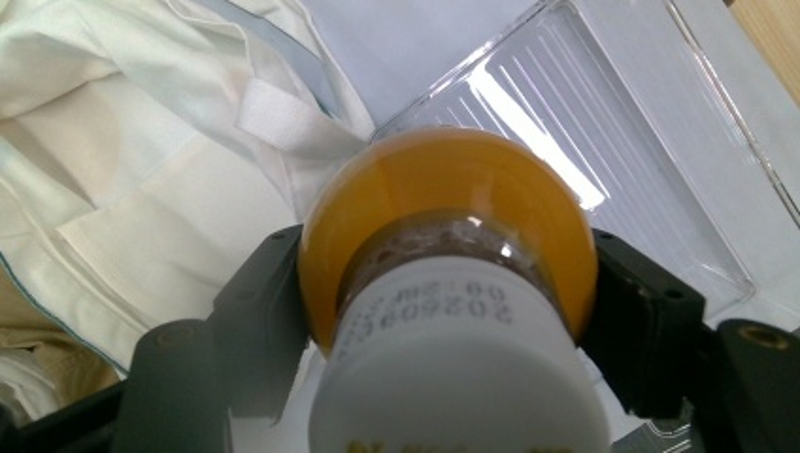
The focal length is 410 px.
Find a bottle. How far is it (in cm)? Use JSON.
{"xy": [448, 259], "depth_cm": 6.7}
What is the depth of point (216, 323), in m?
0.071
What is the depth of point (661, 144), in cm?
27.6
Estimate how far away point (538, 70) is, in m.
0.270
